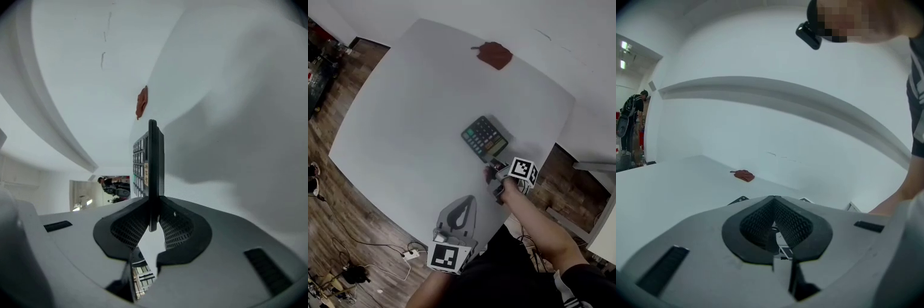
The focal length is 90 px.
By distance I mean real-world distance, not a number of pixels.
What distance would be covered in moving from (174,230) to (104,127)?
0.804 metres

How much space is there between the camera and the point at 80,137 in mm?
732

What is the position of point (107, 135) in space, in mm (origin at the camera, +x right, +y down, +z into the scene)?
(-430, -177, 784)

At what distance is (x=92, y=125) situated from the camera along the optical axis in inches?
24.71

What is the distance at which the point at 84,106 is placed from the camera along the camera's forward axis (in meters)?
0.436

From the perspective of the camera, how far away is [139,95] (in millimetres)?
454

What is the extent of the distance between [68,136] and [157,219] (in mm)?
1052

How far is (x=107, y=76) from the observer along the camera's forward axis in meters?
0.314

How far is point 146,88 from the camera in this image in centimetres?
40.1

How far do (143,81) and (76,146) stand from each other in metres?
1.041

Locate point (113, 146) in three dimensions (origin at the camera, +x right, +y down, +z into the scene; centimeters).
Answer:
(-48.5, -8.2, 102.6)

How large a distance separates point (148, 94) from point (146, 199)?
453 millimetres

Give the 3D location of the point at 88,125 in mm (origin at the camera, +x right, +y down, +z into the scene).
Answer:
(-522, -229, 613)

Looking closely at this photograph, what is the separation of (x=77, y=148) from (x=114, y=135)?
566mm

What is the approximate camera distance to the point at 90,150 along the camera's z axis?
1006 millimetres

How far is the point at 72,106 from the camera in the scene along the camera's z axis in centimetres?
40.5

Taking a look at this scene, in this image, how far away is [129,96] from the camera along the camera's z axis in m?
0.464
